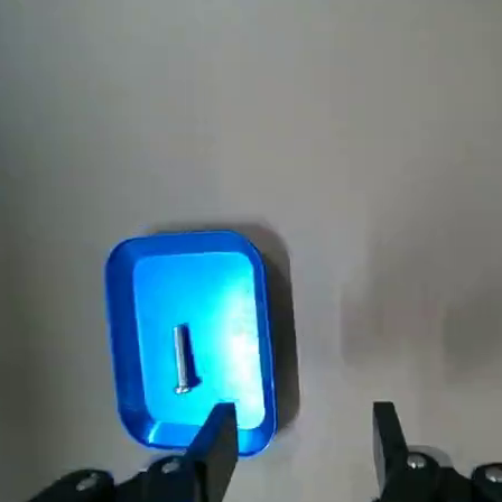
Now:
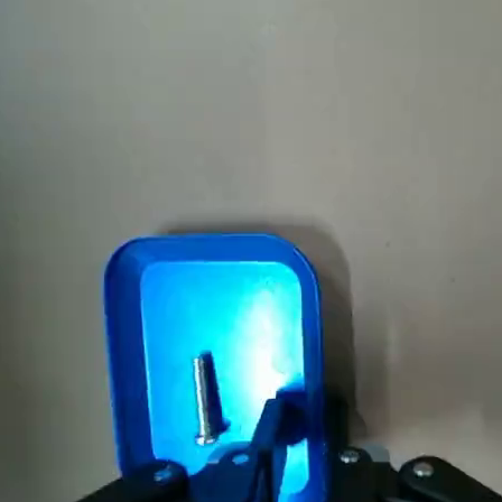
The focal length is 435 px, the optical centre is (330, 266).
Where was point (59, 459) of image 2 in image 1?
[66, 415]
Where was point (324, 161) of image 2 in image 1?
[269, 176]
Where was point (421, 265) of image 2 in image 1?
[340, 251]
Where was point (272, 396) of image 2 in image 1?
[234, 353]
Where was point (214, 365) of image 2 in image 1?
[190, 335]
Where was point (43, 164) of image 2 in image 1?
[50, 176]
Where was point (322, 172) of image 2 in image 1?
[267, 183]
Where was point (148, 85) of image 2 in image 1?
[135, 116]
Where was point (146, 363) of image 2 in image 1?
[136, 332]
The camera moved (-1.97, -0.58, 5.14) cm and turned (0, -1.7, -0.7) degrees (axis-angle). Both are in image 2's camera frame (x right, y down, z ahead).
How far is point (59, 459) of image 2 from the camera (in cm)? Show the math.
In image 1: (66, 415)
Lens distortion: small
Corrected for the turn = (66, 415) rotated by (0, 1.7, 0.7) degrees = (82, 409)
Shift in y = 409 - 459 = -50 px
Pixels from centre = 409 - 266 = 143 px
Depth = (focal length * move down - pixels from centre * move ahead) / shift = (435 * (-0.58) - 143 * 5.14) / (-50) = (-252.3 - 735.02) / (-50) = -987.32 / (-50) = 19.7 cm
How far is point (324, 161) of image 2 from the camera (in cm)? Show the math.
In image 1: (269, 176)
Lens distortion: small
Corrected for the turn = (269, 176) rotated by (0, 1.7, 0.7) degrees = (283, 176)
Shift in x = 283 - 324 = -41 px
Pixels from centre = 283 - 330 = -47 px
Depth = (focal length * move right - pixels from centre * move ahead) / shift = (435 * (-1.97) - (-47) * 5.14) / (-41) = (-856.95 - (-241.58)) / (-41) = -615.37 / (-41) = 15.0 cm
